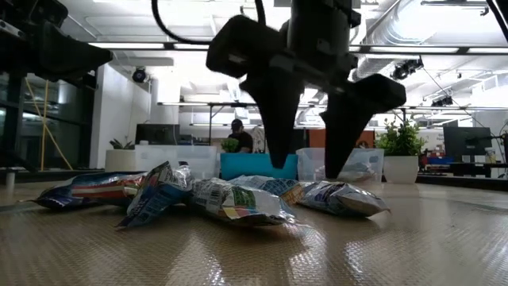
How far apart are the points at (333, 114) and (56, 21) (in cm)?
40.6
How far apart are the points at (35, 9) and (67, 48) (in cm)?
6.8
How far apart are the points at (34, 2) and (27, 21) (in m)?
0.03
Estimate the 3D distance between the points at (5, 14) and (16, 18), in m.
0.02
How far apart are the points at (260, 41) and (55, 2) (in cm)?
35.8
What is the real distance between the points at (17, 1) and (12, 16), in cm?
2.0
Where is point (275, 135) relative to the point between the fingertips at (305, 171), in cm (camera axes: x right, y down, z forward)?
-2.8, -3.0, -1.8
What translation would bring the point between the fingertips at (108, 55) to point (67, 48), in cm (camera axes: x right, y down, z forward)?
-4.6, -0.5, -1.3
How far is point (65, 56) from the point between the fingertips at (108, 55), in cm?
4.9
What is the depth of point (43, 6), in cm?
34.5
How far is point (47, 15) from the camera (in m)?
0.35
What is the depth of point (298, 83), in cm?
19.2
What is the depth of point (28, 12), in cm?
33.0
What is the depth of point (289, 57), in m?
0.20
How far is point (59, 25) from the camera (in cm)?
38.5
